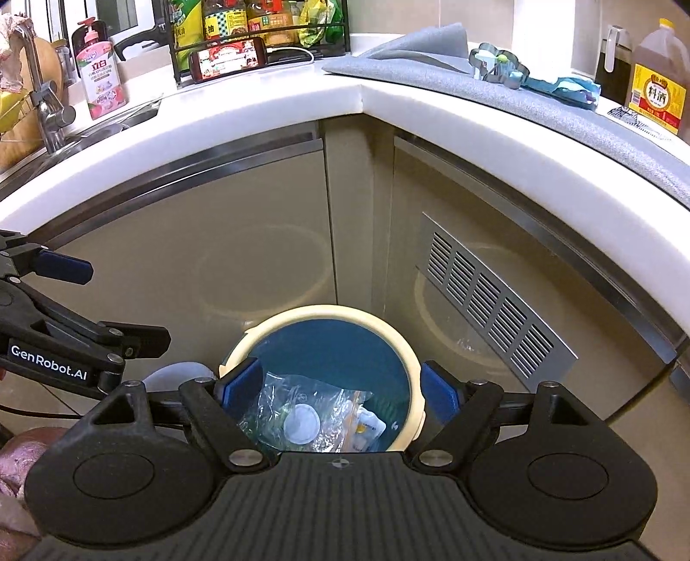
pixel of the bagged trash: <311, 418>
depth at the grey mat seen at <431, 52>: 42.3 cm.
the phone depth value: 52.9 cm.
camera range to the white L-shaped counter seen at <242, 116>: 28.8 cm.
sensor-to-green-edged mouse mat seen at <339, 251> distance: Not in this picture.
